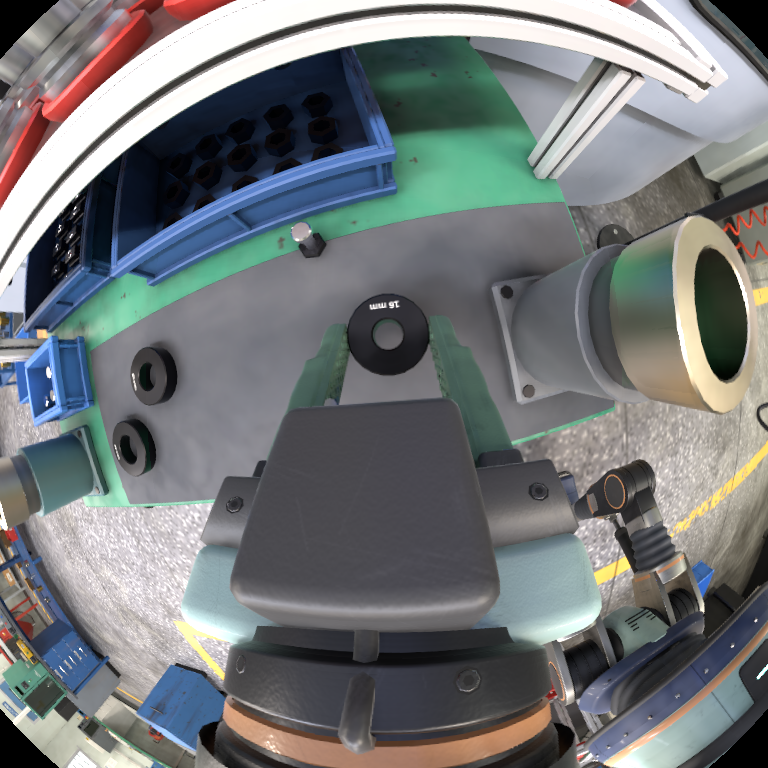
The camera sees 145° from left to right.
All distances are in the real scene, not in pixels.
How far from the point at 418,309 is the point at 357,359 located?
0.041 meters

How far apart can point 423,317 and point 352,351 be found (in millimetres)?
41

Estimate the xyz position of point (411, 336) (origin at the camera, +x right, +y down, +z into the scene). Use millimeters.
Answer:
(14, -25, 156)

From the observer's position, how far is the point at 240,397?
226 mm

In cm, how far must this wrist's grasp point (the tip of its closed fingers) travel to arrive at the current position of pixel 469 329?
7.7

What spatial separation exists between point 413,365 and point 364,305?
0.041 m

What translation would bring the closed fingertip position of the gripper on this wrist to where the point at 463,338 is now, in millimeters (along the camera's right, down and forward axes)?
(55, -5, 48)

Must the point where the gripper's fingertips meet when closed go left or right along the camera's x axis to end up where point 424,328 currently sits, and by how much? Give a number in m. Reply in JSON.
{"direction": "right", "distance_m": 0.019}

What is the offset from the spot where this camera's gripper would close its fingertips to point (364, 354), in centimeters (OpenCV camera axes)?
(-1.3, 1.3, -0.8)

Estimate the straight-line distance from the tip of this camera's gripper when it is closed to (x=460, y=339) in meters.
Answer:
0.071

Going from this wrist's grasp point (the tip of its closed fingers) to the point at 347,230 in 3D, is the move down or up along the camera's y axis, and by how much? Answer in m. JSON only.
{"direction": "up", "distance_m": 0.090}

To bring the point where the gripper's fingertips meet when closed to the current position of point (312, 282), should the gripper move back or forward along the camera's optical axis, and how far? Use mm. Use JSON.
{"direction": "forward", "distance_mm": 49}

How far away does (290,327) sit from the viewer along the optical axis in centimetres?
21.9

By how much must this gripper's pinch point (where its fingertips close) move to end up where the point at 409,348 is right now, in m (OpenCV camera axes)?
(0.011, 0.010, -0.010)

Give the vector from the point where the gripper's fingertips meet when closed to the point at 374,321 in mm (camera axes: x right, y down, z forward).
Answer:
(-7, -4, -10)

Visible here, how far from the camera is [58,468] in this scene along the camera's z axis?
0.185 meters

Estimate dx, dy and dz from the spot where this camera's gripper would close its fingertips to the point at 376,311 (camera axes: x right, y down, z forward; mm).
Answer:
(-6, -10, -10)

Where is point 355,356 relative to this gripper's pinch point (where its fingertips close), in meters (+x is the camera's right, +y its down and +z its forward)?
(-0.017, 0.014, -0.008)

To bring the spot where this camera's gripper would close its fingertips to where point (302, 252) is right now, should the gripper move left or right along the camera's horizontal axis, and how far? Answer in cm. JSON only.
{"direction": "left", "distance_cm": 6.4}

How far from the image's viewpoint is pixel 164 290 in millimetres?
224
